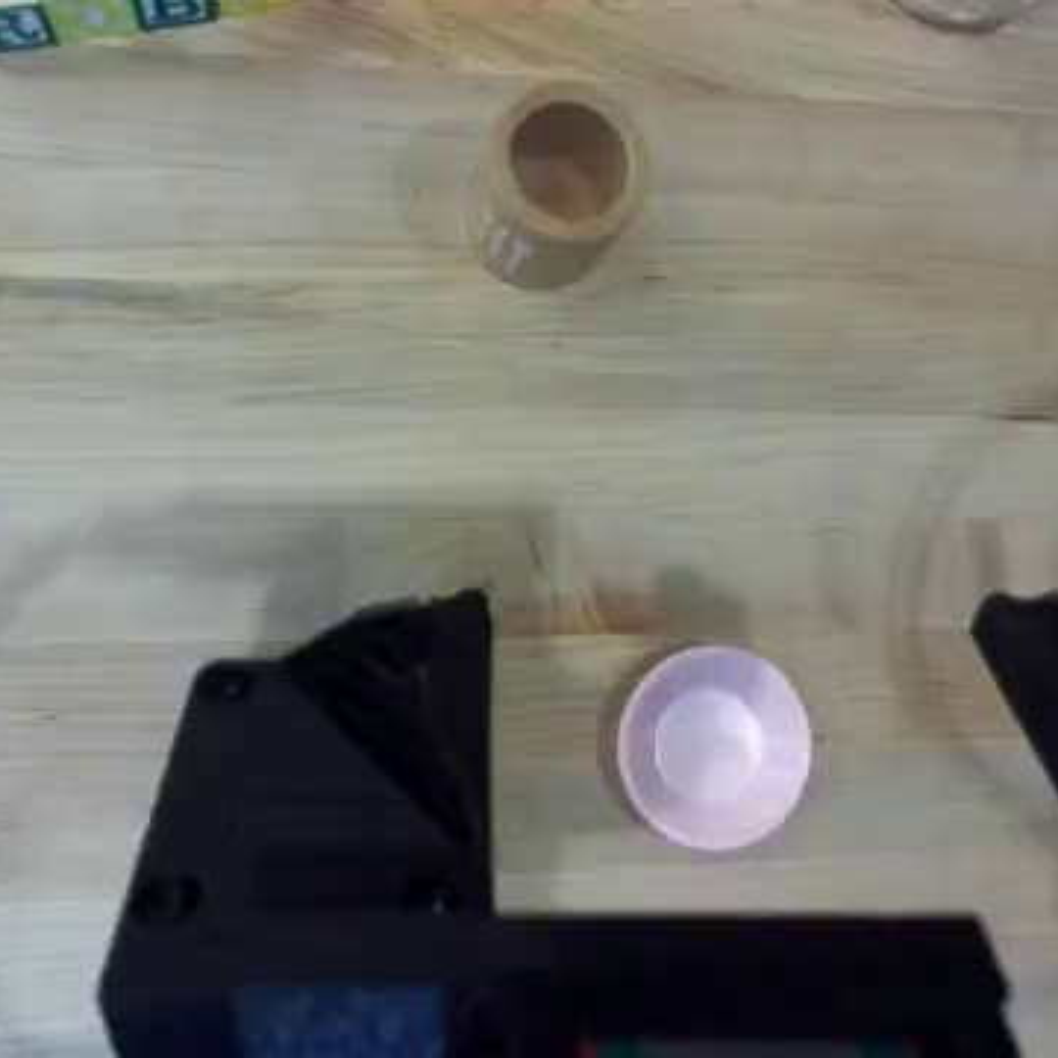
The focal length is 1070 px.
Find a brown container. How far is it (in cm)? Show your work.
Position in the image: (571, 121)
Edges: (524, 285), (594, 89)
Span in the image = √((594 - 524)² + (285 - 89)²) = 208 px
True span ≈ 7.5 cm
Depth = focal length · true span / span in the image = 1070 · 7.5 / 208 = 38.6 cm
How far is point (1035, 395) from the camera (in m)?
0.47
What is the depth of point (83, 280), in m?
0.41
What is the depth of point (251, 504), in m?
0.41
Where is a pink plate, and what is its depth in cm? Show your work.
Position in the image: (715, 721)
Edges: (714, 648), (714, 847)
Span in the image = 847 - 648 = 199 px
True span ≈ 7.8 cm
Depth = focal length · true span / span in the image = 1070 · 7.8 / 199 = 41.9 cm
